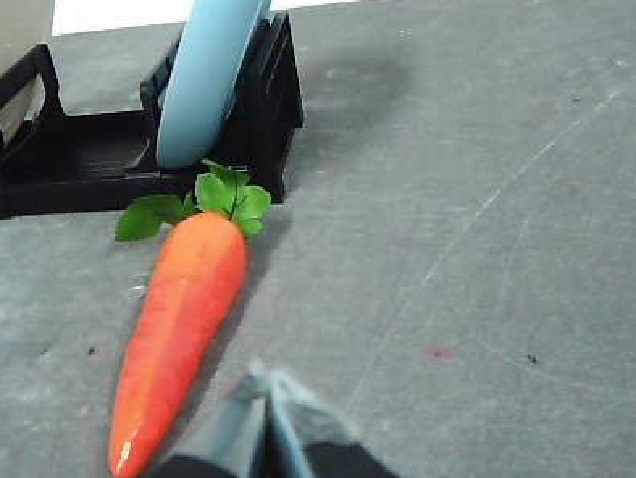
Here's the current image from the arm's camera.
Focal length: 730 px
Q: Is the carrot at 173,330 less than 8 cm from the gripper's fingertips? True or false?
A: False
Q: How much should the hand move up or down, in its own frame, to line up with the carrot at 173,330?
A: 7.0 cm down
